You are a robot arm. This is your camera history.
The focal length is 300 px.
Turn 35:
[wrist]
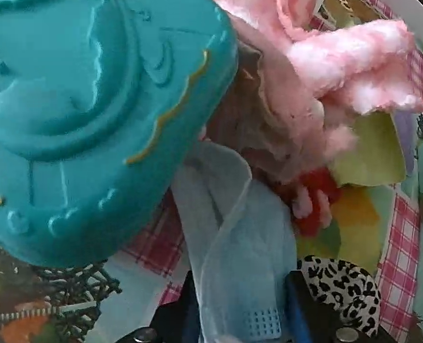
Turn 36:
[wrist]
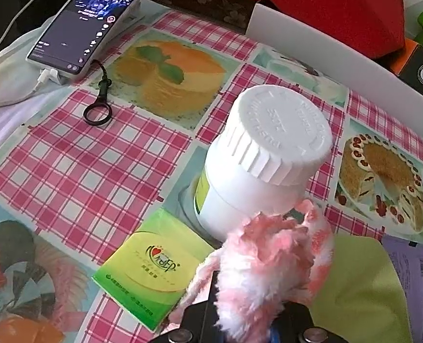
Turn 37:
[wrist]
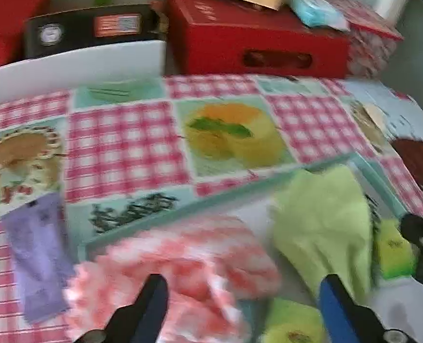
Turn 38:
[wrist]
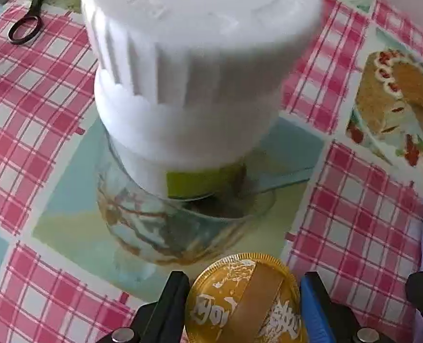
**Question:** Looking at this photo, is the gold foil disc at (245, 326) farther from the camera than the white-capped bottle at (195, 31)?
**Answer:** Yep.

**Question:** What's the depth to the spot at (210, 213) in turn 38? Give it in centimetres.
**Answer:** 13.7cm, roughly.

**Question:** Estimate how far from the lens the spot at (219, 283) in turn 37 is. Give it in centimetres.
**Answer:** 15.2cm.

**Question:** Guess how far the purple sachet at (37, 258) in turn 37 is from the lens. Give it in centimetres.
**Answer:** About 20.1cm.

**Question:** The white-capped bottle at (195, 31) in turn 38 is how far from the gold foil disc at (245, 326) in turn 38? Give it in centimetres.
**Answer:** That's roughly 10.0cm.

